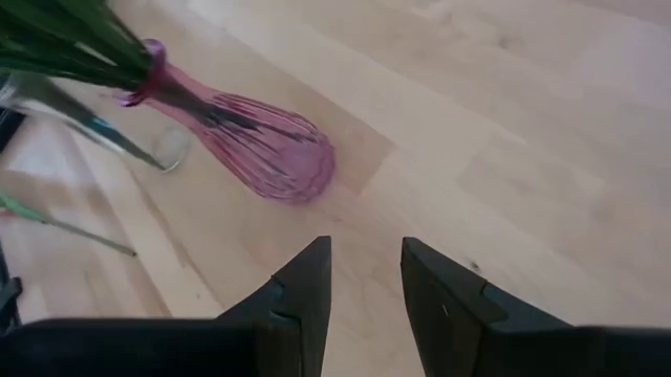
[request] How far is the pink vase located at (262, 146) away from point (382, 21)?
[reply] ~153 mm
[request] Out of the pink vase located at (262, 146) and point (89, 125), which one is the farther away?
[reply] point (89, 125)
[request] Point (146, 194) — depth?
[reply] ~357 mm
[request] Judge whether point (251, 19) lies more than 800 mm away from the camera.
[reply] no
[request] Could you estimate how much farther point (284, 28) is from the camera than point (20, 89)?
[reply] ~90 mm
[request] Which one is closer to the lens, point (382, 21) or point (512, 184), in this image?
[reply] point (512, 184)
